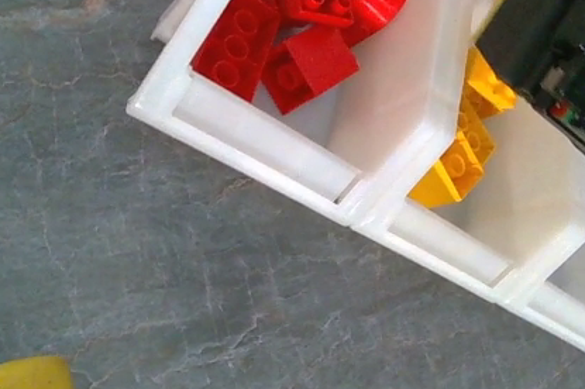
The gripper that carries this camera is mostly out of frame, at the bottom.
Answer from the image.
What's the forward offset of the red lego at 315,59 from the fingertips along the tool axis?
around 8.3 inches
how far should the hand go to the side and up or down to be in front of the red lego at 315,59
left by 0.6 inches; up by 0.1 inches
